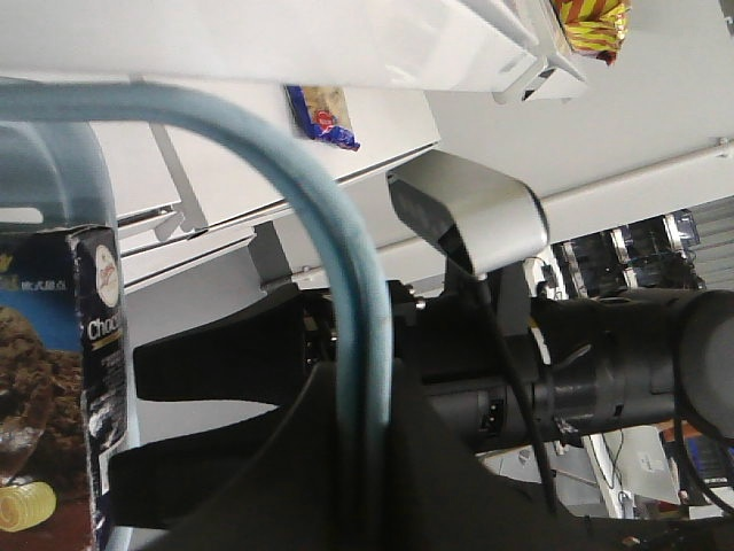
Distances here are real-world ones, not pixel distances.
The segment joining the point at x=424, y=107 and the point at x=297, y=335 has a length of 1068 mm.
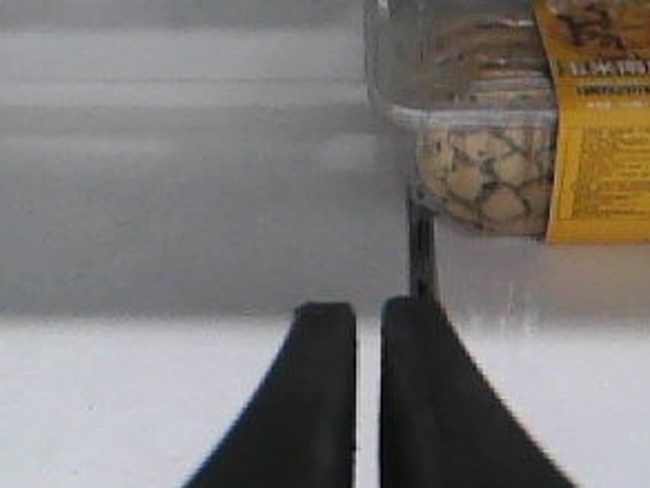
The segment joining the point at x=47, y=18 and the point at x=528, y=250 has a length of 317 mm.
